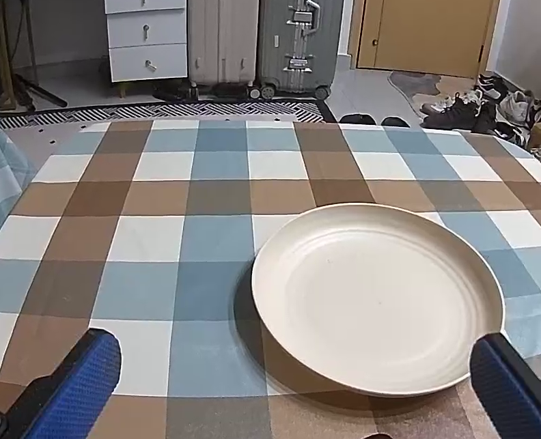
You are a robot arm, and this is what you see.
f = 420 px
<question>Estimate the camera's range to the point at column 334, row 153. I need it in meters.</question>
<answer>That's 0.604 m.</answer>
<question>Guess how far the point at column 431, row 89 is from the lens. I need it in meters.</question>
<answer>It's 2.628 m away.</answer>
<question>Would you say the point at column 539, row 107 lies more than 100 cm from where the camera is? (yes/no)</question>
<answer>yes</answer>
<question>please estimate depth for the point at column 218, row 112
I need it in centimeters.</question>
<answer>189.0 cm or so.</answer>
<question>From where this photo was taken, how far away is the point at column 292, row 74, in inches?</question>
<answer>Close to 80.0 in.</answer>
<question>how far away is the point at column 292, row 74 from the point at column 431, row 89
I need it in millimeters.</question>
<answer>roughly 1165 mm</answer>
